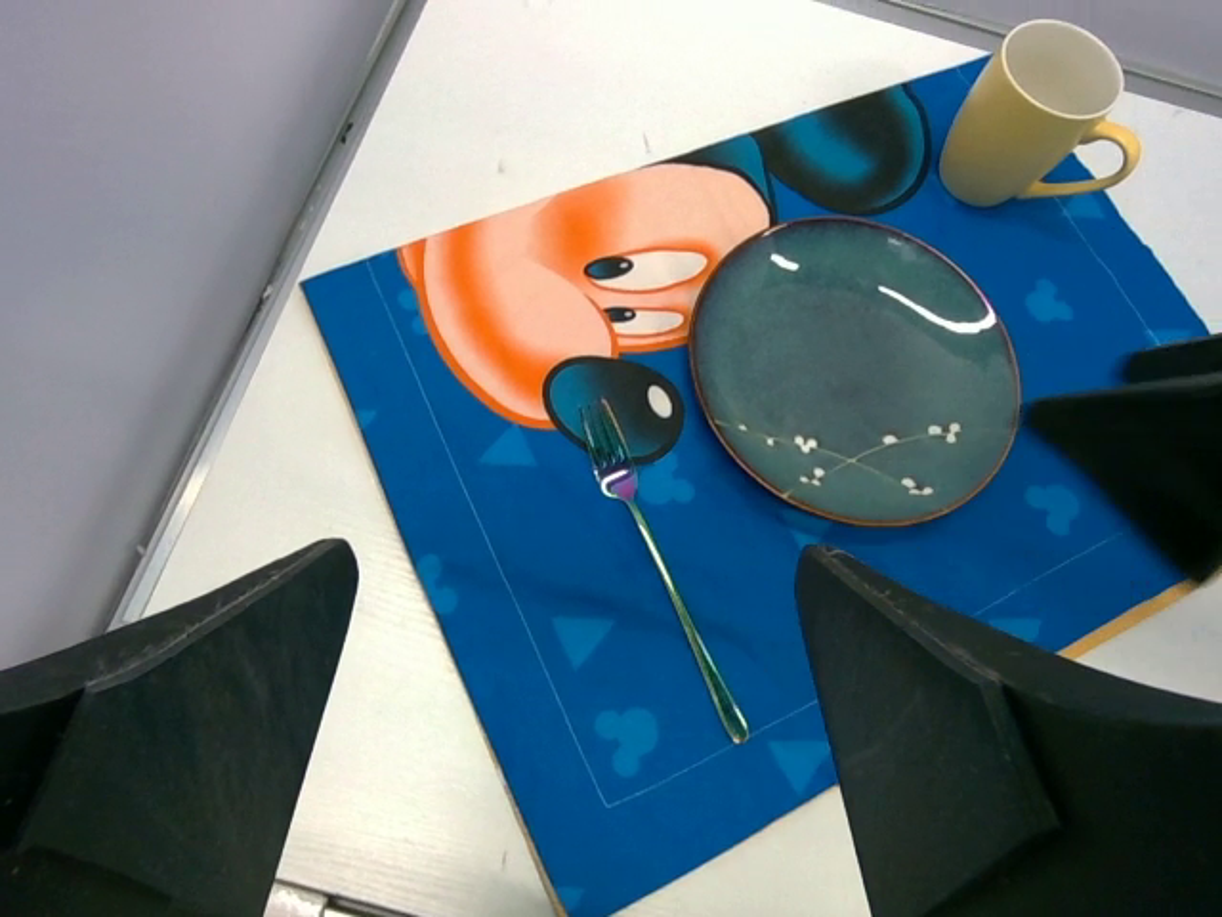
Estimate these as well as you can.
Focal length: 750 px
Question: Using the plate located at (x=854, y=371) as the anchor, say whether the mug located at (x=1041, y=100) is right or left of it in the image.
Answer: right

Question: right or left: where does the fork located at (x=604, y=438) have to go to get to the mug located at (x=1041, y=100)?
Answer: right

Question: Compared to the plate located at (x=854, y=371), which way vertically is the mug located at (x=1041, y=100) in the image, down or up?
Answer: up

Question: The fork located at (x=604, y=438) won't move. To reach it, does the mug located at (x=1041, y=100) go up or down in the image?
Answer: down

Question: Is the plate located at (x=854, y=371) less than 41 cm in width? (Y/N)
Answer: Y

